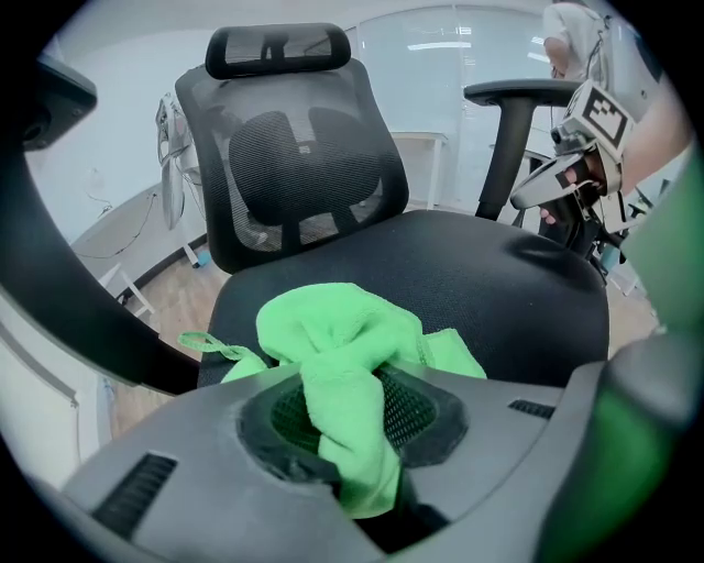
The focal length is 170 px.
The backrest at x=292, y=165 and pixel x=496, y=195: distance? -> approx. 42.4 cm
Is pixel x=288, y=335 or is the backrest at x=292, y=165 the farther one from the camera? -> the backrest at x=292, y=165
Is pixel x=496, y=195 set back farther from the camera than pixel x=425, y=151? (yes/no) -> no
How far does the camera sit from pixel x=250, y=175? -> approx. 25.7 cm
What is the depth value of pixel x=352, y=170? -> approx. 35.2 cm
